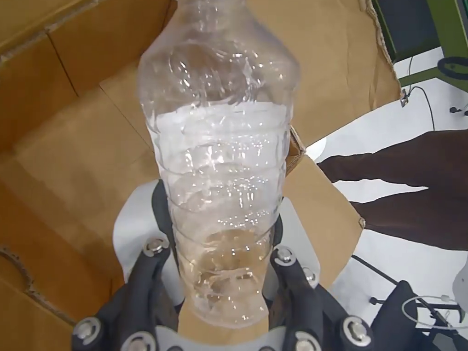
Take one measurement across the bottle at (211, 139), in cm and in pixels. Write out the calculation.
Physical size ≈ 6.0 cm
Edges: (149, 131), (288, 149)
Size in pixels = √((288 − 149)² + (149 − 131)²) = 140 px
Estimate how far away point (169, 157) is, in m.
0.091
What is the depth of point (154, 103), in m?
0.082
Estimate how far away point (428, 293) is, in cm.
196.4
